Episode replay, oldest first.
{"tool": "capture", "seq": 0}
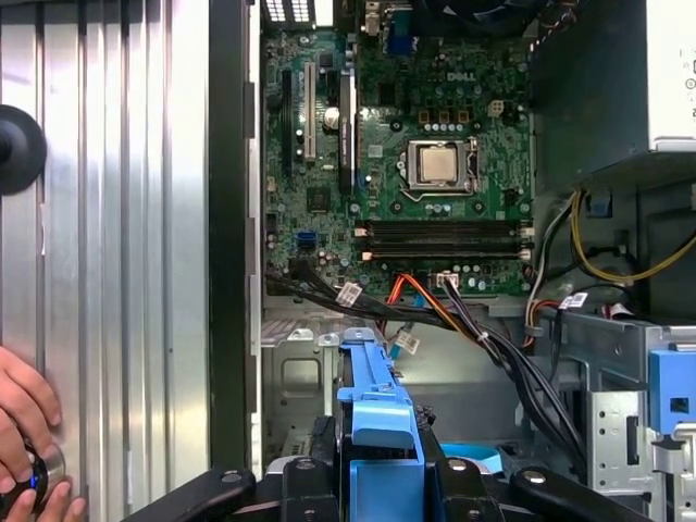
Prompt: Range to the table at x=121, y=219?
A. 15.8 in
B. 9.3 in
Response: A.

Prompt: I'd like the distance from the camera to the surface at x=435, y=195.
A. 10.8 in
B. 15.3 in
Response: B.

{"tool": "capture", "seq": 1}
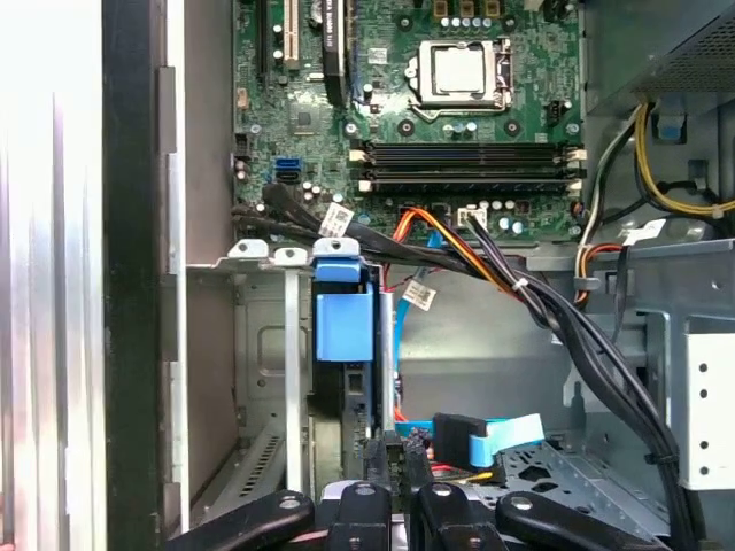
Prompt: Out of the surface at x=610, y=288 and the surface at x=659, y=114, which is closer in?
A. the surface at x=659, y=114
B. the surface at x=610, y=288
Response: B.

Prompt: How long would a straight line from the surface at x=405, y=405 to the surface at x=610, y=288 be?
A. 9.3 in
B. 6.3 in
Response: B.

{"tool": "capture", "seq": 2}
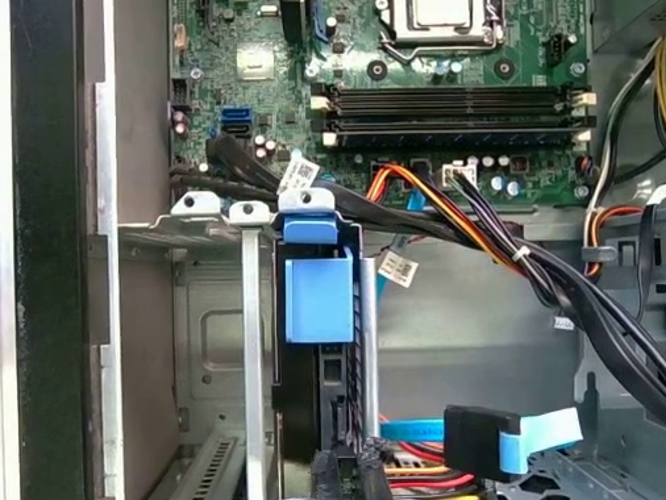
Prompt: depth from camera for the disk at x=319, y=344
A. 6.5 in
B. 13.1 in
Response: A.

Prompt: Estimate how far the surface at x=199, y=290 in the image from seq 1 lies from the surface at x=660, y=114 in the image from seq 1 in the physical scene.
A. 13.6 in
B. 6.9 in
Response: A.

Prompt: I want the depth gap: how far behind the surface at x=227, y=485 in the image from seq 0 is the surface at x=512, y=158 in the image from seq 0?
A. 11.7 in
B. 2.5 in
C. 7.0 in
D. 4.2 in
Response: A.

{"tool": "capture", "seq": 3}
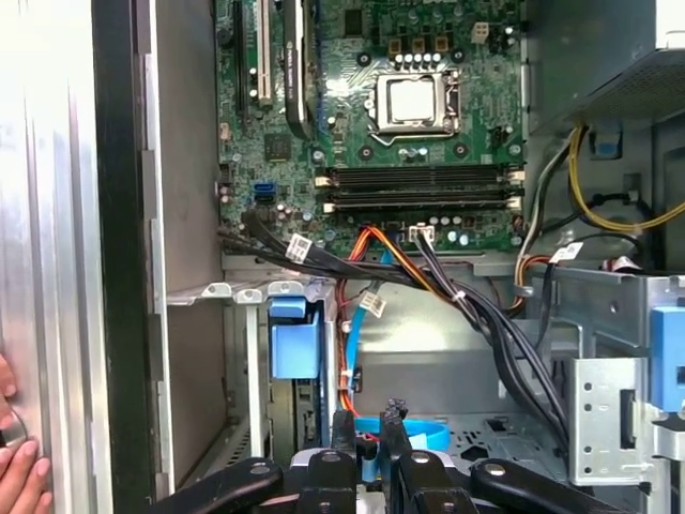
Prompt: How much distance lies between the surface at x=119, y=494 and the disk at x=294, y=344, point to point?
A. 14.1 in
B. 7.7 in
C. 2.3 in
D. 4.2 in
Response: D.

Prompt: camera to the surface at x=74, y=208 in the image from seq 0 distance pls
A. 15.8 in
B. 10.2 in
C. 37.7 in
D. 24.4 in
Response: A.

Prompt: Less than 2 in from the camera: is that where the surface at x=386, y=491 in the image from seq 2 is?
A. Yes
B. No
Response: B.

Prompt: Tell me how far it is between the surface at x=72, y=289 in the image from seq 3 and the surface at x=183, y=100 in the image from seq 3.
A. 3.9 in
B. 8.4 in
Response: B.

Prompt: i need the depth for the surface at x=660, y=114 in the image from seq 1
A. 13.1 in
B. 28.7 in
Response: A.

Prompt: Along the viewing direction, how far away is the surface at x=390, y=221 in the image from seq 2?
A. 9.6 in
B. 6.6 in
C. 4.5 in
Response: A.

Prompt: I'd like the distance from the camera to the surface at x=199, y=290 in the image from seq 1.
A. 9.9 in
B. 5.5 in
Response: A.

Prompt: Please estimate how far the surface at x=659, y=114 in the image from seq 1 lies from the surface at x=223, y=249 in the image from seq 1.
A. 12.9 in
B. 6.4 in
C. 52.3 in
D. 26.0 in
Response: A.

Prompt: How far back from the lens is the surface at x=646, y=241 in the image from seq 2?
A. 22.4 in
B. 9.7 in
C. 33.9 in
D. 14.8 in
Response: B.

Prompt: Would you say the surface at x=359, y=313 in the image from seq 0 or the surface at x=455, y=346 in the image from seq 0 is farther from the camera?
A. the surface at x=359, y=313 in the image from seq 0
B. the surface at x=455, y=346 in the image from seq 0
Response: B.

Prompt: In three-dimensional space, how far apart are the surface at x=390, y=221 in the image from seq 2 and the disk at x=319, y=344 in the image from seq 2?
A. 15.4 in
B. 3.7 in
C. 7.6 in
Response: B.

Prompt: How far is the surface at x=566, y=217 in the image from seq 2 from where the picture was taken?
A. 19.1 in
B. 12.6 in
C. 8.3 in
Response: B.

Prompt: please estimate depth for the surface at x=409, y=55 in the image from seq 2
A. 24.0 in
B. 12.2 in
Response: B.

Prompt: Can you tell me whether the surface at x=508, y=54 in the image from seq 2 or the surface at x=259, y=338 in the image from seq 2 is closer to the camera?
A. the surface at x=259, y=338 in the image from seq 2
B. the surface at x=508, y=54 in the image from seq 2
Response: A.

